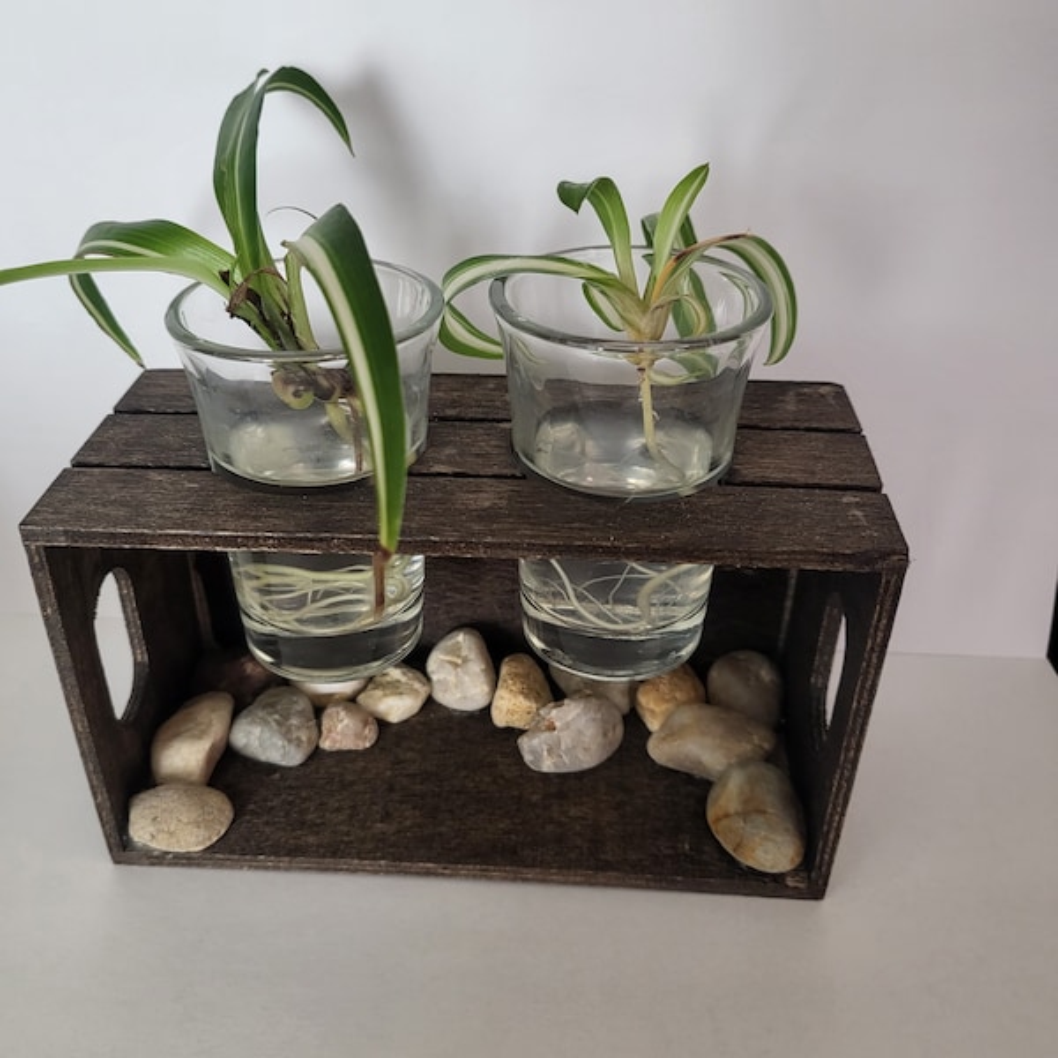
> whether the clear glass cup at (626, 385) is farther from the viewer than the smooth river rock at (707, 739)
Nope
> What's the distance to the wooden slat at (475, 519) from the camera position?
The wooden slat at (475, 519) sits about 51.9 centimetres away.
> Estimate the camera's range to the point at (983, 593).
It's roughly 66.3 centimetres from the lens.
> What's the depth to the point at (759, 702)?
Depth: 62.3 centimetres.
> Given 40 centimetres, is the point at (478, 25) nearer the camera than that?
Nope
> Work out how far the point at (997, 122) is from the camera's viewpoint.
Maybe 56.3 centimetres.
